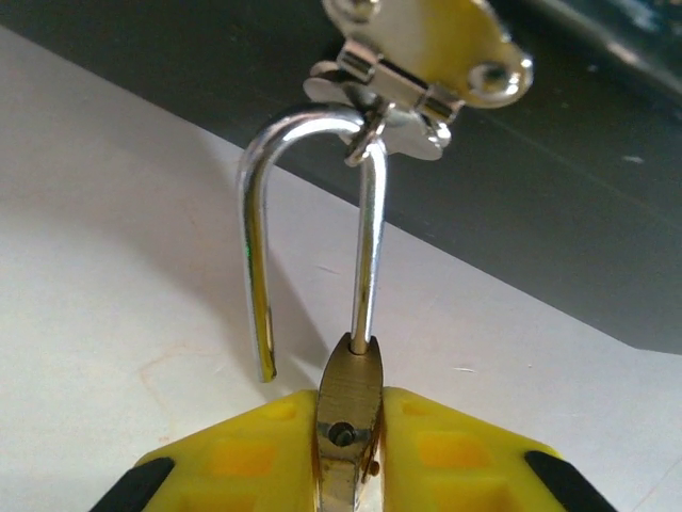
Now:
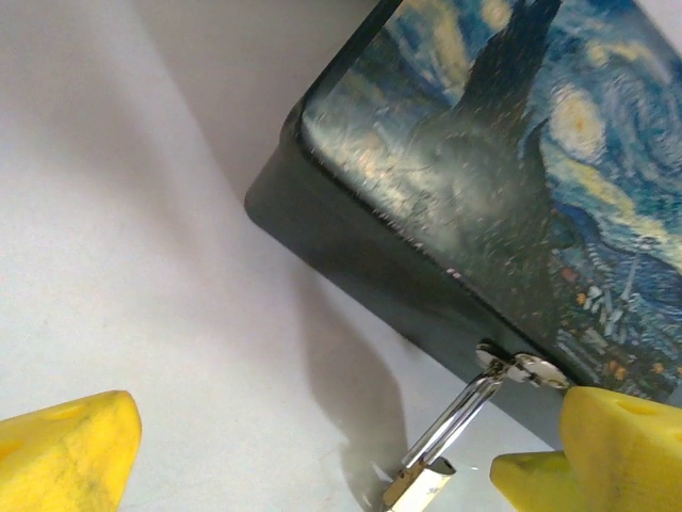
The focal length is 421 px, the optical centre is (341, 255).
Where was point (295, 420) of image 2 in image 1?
[84, 308]
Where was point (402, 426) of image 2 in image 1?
[305, 305]
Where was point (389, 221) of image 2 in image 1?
out of view
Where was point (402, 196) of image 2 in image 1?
out of view
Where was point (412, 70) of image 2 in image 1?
out of view
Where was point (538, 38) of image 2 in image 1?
out of view
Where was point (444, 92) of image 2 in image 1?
out of view
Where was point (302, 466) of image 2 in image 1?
[107, 385]
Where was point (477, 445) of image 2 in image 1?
[470, 329]
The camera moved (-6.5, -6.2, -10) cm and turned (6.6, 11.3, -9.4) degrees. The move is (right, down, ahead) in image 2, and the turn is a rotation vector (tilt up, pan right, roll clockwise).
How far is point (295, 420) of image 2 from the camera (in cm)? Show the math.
In image 1: (84, 308)
Lens distortion: small
Without the rotation = (84, 308) rotated by (-6.6, -11.3, 9.4) degrees = (-64, 312)
Disparity in x = -64 - 295 = -359 px
Pixels from centre = -64 - 341 = -405 px
Depth = (focal length * move right - pixels from centre * move ahead) / disparity = (421 * (-6.5) - (-405) * (-10)) / (-359) = (-2736.5 - 4050) / (-359) = -6786.5 / (-359) = 18.9 cm
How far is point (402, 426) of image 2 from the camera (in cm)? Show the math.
In image 1: (305, 305)
Lens distortion: small
Without the rotation = (305, 305) rotated by (-6.6, -11.3, 9.4) degrees = (205, 344)
Disparity in x = 205 - 402 = -197 px
Pixels from centre = 205 - 341 = -136 px
Depth = (focal length * move right - pixels from centre * move ahead) / disparity = (421 * (-6.5) - (-136) * (-10)) / (-197) = (-2736.5 - 1360) / (-197) = -4096.5 / (-197) = 20.8 cm
